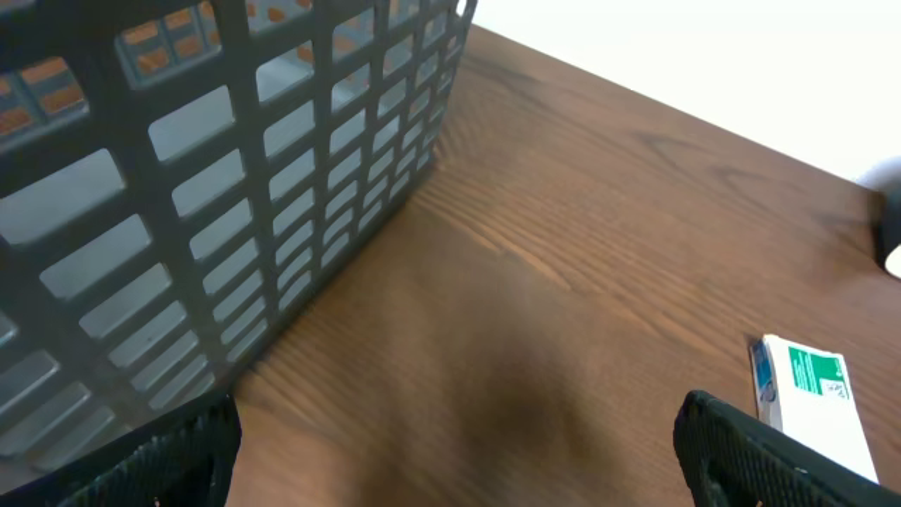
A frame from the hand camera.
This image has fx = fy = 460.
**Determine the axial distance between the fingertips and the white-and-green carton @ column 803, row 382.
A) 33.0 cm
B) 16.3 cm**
B

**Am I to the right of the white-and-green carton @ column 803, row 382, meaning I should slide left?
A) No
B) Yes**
A

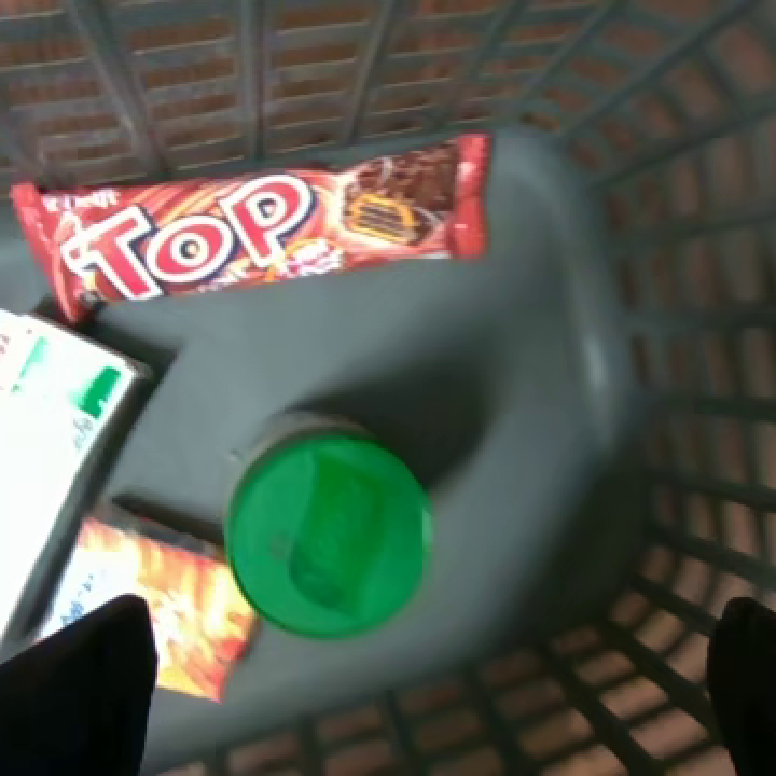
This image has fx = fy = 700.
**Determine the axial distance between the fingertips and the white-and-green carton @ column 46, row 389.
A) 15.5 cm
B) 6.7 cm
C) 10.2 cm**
A

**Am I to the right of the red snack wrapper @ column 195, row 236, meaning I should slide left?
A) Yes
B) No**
A

